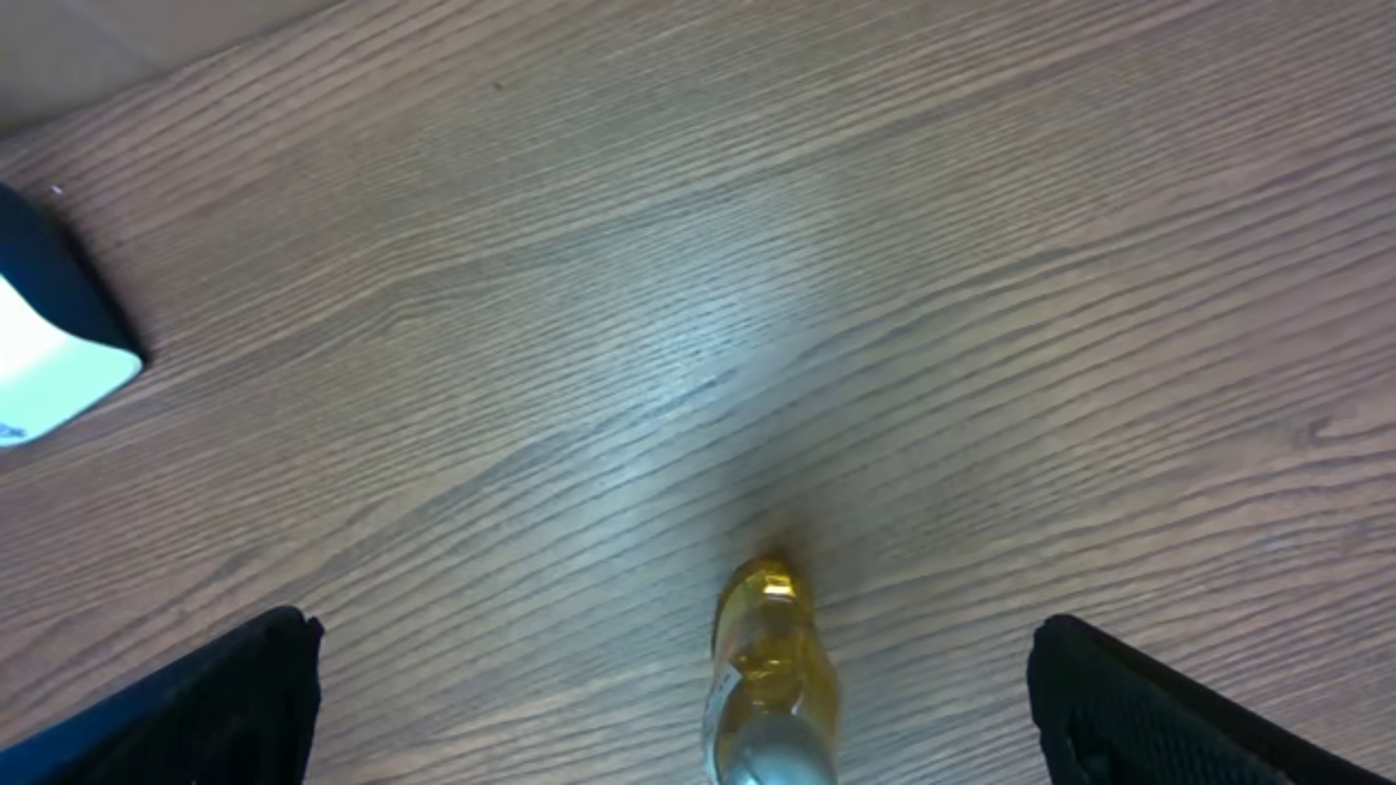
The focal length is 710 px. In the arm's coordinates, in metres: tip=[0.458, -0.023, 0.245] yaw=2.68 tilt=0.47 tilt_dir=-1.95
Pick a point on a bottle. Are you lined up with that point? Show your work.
Bottle: pixel (773, 696)
Spot straight below the gripper: (717, 483)
Gap right in the image ≈ 0.018 m
Gap up in the image ≈ -0.048 m
Image right, in the arm's axes = (cos(yaw), sin(yaw)) = (cos(2.68), sin(2.68)) = (-0.895, 0.445)
Image up, in the arm's axes = (-sin(yaw), cos(yaw)) = (-0.445, -0.895)
Move = gap right · image right + gap up · image up = 0.018 · (-0.895, 0.445) + (-0.048) · (-0.445, -0.895) = (0.005, 0.051) m
Target = tip + move = (0.458, -0.023) + (0.005, 0.051) = (0.463, 0.028) m
Length of the move = √(0.005² + 0.051²) = 0.051 m
Lined up (within 0.02 m)? 0.051 ≥ 0.02, so no
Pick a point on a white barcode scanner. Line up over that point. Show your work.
White barcode scanner: pixel (70, 358)
Spot straight below the gripper: (717, 483)
Gap right in the image ≈ -0.304 m
Gap up in the image ≈ 0.059 m
Image right, in the arm's axes = (cos(yaw), sin(yaw)) = (cos(2.68), sin(2.68)) = (-0.895, 0.445)
Image up, in the arm's axes = (-sin(yaw), cos(yaw)) = (-0.445, -0.895)
Move = gap right · image right + gap up · image up = -0.304 · (-0.895, 0.445) + 0.059 · (-0.445, -0.895) = (0.246, -0.188) m
Target = tip + move = (0.458, -0.023) + (0.246, -0.188) = (0.704, -0.211) m
Length of the move = √(0.246² + (-0.188)²) = 0.310 m
Already lined up (within 0.02 m)? 0.310 ≥ 0.02, so no
